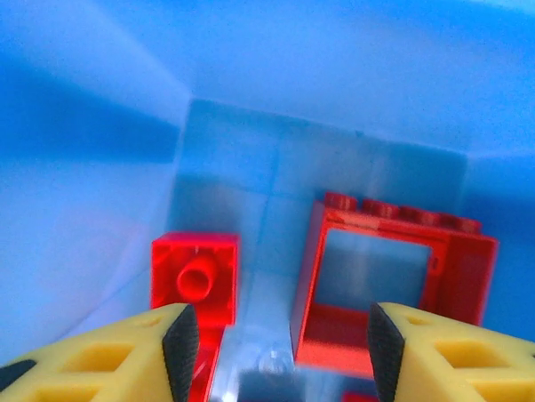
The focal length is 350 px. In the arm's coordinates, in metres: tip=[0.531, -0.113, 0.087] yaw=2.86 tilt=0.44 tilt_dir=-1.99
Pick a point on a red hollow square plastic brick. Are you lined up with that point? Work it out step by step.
Red hollow square plastic brick: at (400, 224)
Where the gripper would land: (272, 266)
Error right in the picture ≈ 0.045 m
Error up in the picture ≈ 0.021 m
Picture right, in the arm's axes = (cos(yaw), sin(yaw)) = (cos(2.86), sin(2.86)) = (-0.961, 0.278)
Picture up, in the arm's axes = (-sin(yaw), cos(yaw)) = (-0.278, -0.961)
Move = error right · picture right + error up · picture up = 0.045 · (-0.961, 0.278) + 0.021 · (-0.278, -0.961) = (-0.049, -0.008) m
Goal = tip + move = (0.531, -0.113) + (-0.049, -0.008) = (0.482, -0.121) m
Length of the move = √((-0.049)² + (-0.008)²) = 0.050 m
Lined up (within 0.02 m)? 0.050 ≥ 0.02, so no
